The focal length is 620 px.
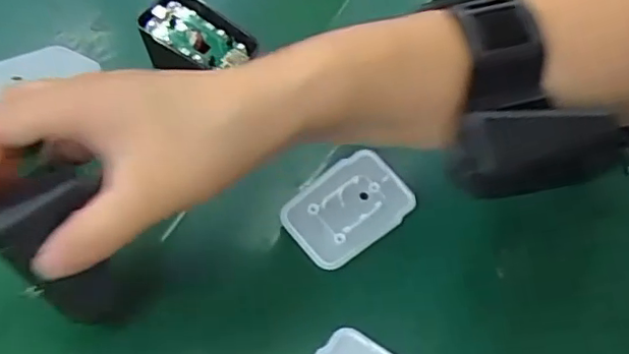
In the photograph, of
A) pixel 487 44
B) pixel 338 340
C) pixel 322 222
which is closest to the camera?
pixel 487 44

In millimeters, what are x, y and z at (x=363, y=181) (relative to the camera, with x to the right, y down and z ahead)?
(27, 2, 338)

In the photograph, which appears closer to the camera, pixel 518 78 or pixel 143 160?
pixel 143 160

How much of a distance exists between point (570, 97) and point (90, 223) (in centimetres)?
20.5

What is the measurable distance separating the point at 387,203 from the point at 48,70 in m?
0.21

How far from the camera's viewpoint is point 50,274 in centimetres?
24.3

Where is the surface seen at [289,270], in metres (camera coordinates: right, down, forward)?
(-0.013, 0.047, 0.312)

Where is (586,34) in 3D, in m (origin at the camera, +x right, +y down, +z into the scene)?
(0.115, -0.061, 0.263)

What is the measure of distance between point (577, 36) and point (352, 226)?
0.453 ft

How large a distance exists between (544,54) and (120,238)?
188mm

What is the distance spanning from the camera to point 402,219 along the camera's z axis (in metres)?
0.33

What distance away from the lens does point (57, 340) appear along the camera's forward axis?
0.26 meters

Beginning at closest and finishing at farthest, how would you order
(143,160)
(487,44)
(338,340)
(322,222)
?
(143,160), (487,44), (338,340), (322,222)

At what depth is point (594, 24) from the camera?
0.865ft

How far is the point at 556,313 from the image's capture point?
0.31m

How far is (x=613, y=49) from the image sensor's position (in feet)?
0.87

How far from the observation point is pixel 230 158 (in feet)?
0.76

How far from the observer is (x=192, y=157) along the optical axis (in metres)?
0.23

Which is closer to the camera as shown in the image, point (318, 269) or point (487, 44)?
point (487, 44)

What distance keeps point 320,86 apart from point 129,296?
0.14 metres

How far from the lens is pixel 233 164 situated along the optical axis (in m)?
0.23

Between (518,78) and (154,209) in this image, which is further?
(518,78)

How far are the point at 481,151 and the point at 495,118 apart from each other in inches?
0.63
